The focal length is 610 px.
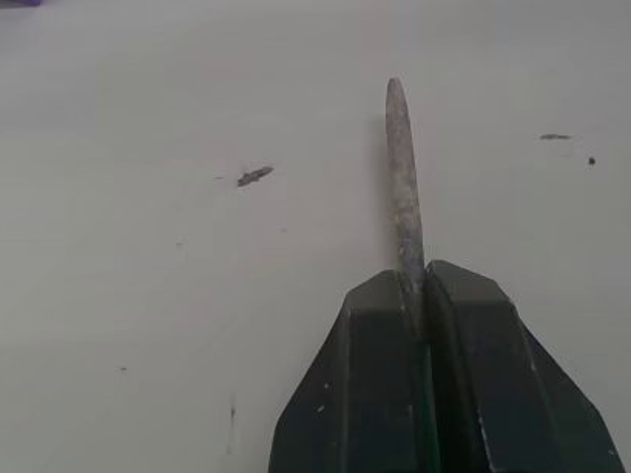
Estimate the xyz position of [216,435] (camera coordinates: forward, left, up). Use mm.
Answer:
(96, 15, -31)

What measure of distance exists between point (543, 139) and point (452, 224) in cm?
3.0

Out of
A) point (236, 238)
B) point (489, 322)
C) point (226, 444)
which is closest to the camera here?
point (489, 322)

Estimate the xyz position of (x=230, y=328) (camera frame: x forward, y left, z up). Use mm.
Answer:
(106, 14, -16)

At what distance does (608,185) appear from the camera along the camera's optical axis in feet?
0.386

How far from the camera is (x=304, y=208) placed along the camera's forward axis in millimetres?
118

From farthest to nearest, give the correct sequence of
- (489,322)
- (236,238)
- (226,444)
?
(236,238), (226,444), (489,322)

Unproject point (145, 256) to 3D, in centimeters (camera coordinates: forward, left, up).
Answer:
(11.5, 3.1, -0.4)

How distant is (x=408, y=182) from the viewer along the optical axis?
11.5 cm

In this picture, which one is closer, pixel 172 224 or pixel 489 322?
pixel 489 322

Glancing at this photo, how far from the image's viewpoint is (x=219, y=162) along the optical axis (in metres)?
0.126

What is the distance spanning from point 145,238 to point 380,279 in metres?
0.048

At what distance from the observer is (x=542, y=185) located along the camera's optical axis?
118 mm

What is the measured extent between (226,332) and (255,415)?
0.61 inches

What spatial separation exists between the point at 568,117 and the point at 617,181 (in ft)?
0.060

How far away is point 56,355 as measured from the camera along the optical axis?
0.105m

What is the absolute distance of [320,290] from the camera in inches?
4.29

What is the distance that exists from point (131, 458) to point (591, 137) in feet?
0.349

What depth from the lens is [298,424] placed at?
2.69 inches

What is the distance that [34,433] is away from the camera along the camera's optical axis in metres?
0.098

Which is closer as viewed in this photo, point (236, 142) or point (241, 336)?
point (241, 336)

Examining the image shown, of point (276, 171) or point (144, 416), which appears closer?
point (144, 416)
